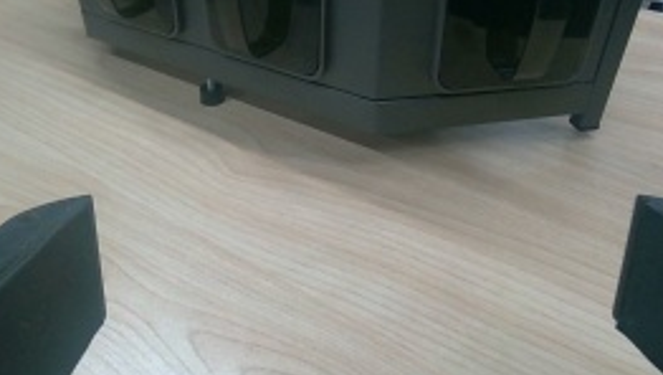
What's the distance from my viewpoint to the point at 507,272? Use metres. Roughly is fine.
=> 0.24 m.
How far from the camera would you say the point at 568,305 is? Use metres. Roughly is fine.
=> Roughly 0.23 m from the viewpoint.
Tell me the distance between the camera and the point at 231,74. Use metres. Roughly is fine.
=> Roughly 0.33 m.
Based on this photo, what's the distance between the point at 568,305 and the point at 122,117? Use metres. Roughly is fine.
=> The distance is about 0.27 m.
Checking: how far is the point at 244,355 from the point at 31,176? Use metres. Roughly is fine.
=> About 0.17 m.
closer to camera: the point at 244,355 or the point at 122,117?
=> The point at 244,355 is nearer the lens.
From the point at 436,92, how far is the point at 507,272? Use metres. Roughly is fine.
=> They're about 0.10 m apart.
From where this photo was taken, how far away is the point at 31,176? Use metres. Roughly is fine.
=> Looks like 0.29 m.
